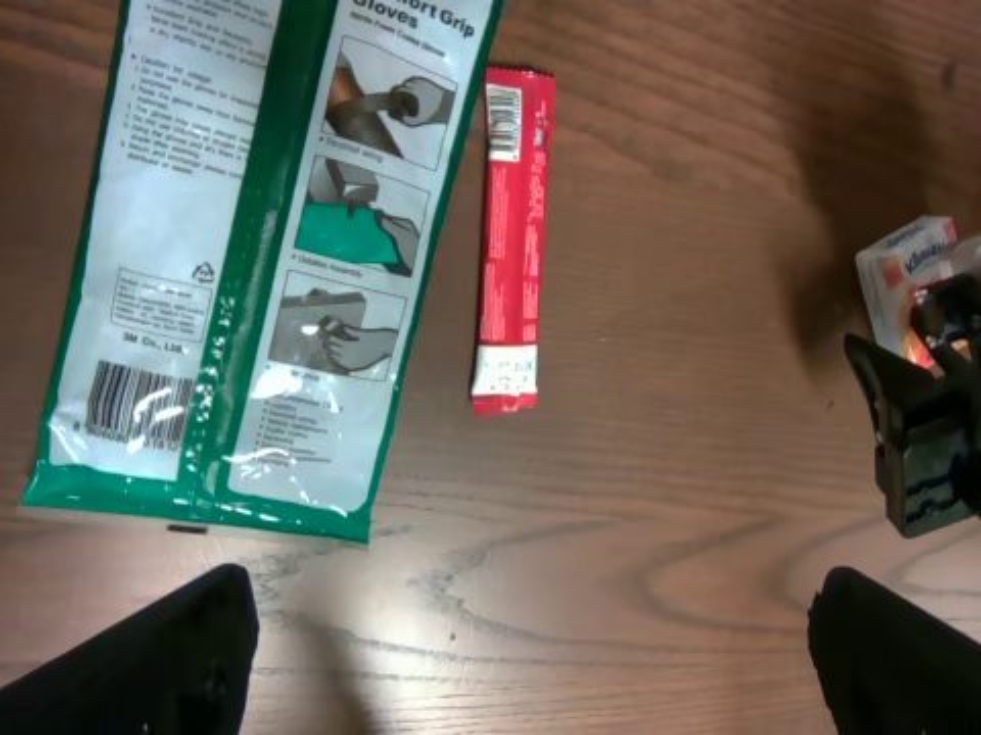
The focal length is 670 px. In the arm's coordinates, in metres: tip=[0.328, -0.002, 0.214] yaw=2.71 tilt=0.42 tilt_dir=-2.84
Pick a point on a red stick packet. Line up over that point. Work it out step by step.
Red stick packet: pixel (520, 88)
Going straight down, the gripper lands at: (376, 363)
Gap right in the picture ≈ 0.067 m
Gap up in the picture ≈ 0.120 m
Picture right, in the arm's axes = (cos(yaw), sin(yaw)) = (cos(2.71), sin(2.71)) = (-0.908, 0.418)
Picture up, in the arm's axes = (-sin(yaw), cos(yaw)) = (-0.418, -0.908)
Move = gap right · picture right + gap up · picture up = 0.067 · (-0.908, 0.418) + 0.120 · (-0.418, -0.908) = (-0.111, -0.081) m
New position = tip + move = (0.328, -0.002) + (-0.111, -0.081) = (0.217, -0.083) m
Distance to move = √((-0.111)² + (-0.081)²) = 0.137 m
Lined up to begin with (within 0.02 m)? 0.137 ≥ 0.02, so no
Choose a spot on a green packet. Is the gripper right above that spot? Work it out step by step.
Green packet: pixel (285, 125)
Going straight down, the gripper lands at: (376, 363)
Gap right in the picture ≈ -0.032 m
Gap up in the picture ≈ 0.098 m
Picture right, in the arm's axes = (cos(yaw), sin(yaw)) = (cos(2.71), sin(2.71)) = (-0.908, 0.418)
Picture up, in the arm's axes = (-sin(yaw), cos(yaw)) = (-0.418, -0.908)
Move = gap right · picture right + gap up · picture up = -0.032 · (-0.908, 0.418) + 0.098 · (-0.418, -0.908) = (-0.012, -0.102) m
New position = tip + move = (0.328, -0.002) + (-0.012, -0.102) = (0.316, -0.104) m
Distance to move = √((-0.012)² + (-0.102)²) = 0.103 m
Lined up (within 0.02 m)? 0.103 ≥ 0.02, so no
